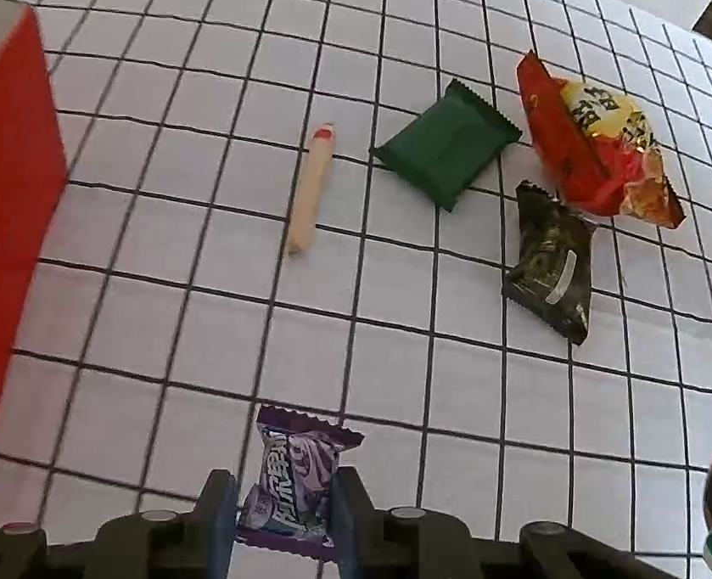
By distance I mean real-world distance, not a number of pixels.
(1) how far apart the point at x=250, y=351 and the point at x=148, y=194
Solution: approximately 0.096 metres
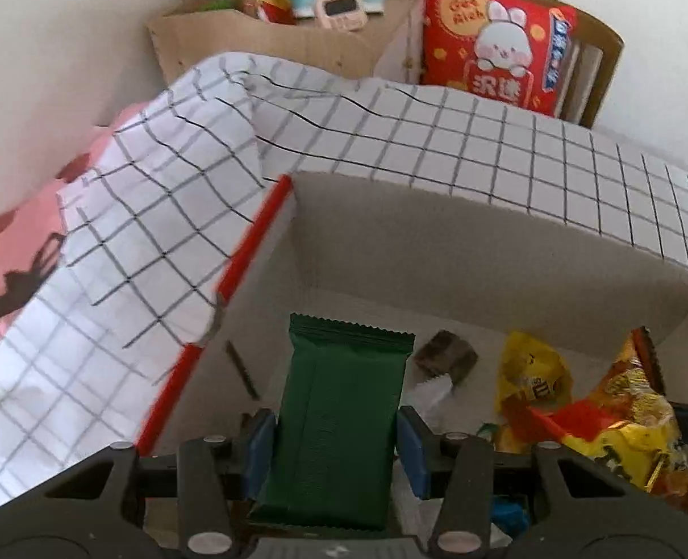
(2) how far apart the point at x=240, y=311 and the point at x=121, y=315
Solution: approximately 0.154 metres
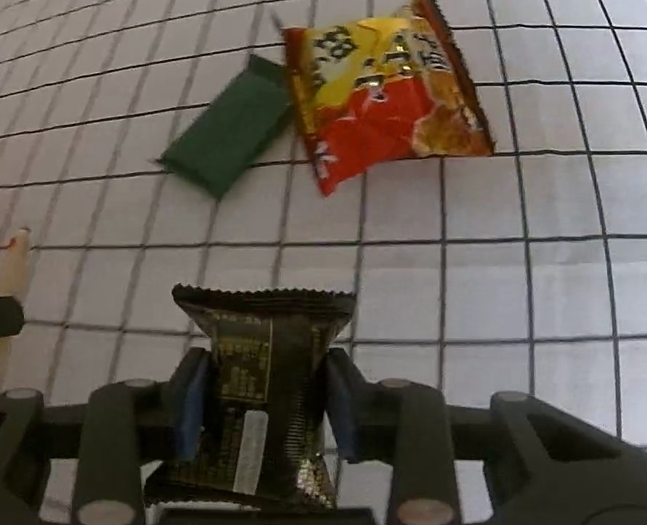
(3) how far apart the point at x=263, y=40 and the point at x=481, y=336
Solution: approximately 0.223 metres
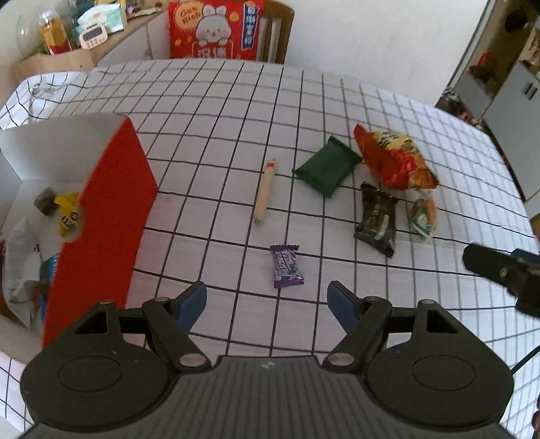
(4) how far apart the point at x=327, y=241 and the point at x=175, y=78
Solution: approximately 0.380 metres
